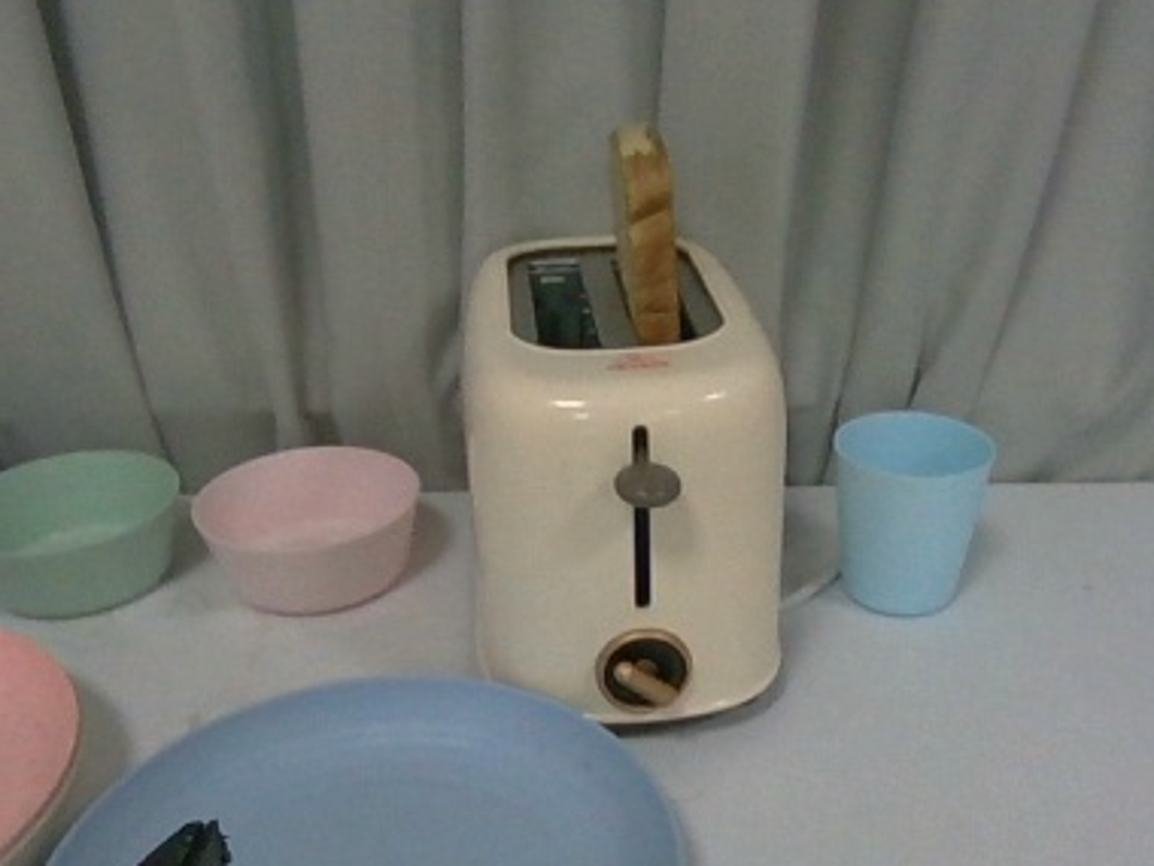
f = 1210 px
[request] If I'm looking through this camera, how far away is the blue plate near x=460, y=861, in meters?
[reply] 0.457 meters.
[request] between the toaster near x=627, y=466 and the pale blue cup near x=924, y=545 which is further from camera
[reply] The pale blue cup.
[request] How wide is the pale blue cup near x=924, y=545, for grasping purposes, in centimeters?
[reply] 6.5 centimeters.
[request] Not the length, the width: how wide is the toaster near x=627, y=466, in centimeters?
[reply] 12.5 centimeters.
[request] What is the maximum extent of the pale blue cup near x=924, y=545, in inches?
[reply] 4.1 inches.
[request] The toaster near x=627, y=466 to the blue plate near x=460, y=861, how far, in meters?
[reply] 0.162 meters.
